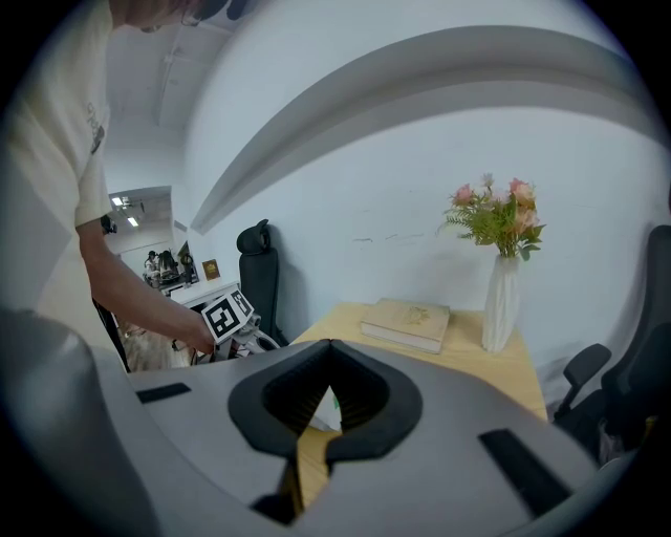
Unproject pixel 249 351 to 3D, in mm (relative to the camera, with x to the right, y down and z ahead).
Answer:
(-152, 161, 248)

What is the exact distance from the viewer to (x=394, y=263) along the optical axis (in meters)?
0.506

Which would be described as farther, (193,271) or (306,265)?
(193,271)

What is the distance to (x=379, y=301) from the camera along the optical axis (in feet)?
1.681

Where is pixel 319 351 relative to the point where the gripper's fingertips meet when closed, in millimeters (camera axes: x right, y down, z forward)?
(-1, 3, -14)

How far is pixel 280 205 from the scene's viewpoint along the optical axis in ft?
2.461

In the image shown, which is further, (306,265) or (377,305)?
(306,265)

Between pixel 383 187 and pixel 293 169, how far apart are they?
1.404 feet

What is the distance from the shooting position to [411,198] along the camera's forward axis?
0.424m

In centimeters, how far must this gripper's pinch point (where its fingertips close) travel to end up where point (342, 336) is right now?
37.9

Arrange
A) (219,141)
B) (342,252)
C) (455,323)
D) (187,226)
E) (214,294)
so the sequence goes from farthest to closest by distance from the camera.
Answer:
(187,226) > (214,294) > (219,141) > (342,252) > (455,323)

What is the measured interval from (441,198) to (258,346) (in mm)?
573

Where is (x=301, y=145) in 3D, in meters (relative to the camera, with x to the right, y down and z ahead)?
(-0.134, -0.511, 0.587)

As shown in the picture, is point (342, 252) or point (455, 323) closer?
point (455, 323)

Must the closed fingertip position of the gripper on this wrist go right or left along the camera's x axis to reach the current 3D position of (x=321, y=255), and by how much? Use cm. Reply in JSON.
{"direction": "left", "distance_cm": 4.1}

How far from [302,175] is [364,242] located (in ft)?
1.302

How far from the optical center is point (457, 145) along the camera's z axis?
1.001 ft

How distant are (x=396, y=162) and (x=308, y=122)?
397mm

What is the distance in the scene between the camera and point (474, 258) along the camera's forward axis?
0.359m

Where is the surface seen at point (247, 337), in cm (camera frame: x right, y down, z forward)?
(-16.0, 13.9, 26.4)

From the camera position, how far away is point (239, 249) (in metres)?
0.907

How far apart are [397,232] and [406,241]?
0.130 feet

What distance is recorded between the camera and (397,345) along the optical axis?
0.358 m

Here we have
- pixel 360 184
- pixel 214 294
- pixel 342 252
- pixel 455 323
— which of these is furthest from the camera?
pixel 214 294

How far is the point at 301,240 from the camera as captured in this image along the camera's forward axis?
2.378 ft

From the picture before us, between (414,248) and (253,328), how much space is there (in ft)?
1.579

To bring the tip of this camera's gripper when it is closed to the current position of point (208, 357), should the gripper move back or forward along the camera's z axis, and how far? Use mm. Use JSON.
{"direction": "forward", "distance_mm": 115}
